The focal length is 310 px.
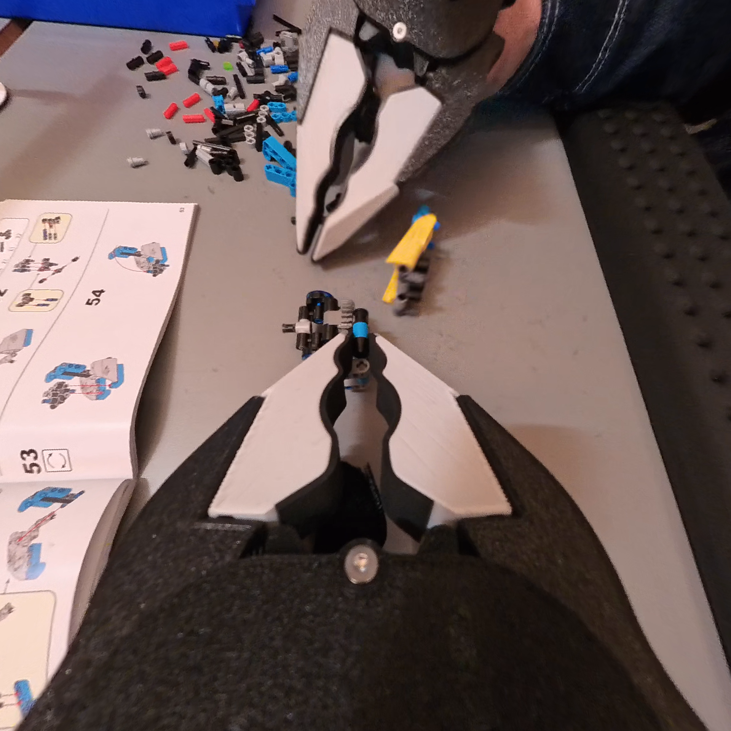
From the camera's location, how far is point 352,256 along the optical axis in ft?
0.689

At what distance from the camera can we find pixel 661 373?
0.176 metres

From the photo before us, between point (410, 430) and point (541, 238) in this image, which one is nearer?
point (410, 430)

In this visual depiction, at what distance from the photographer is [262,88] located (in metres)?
0.276

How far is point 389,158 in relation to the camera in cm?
16.2

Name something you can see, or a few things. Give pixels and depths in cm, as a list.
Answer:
- desk (495, 356): 18.7 cm
- instruction booklet (99, 336): 16.7 cm

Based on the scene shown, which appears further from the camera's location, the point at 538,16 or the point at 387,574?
the point at 538,16

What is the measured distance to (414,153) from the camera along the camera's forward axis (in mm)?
159

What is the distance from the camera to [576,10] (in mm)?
211

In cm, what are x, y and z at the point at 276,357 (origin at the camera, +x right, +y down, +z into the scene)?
(-5.2, -0.5, 17.8)

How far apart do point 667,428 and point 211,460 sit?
0.735 feet

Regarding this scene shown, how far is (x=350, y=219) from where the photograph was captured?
0.580ft

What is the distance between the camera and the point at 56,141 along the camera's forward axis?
23.4 cm

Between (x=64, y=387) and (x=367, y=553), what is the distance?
0.178m

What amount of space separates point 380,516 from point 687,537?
0.155 m

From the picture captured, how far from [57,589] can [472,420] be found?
0.163m

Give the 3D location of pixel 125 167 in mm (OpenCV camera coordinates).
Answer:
(-179, -148, 228)

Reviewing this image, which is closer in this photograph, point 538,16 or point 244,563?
point 244,563
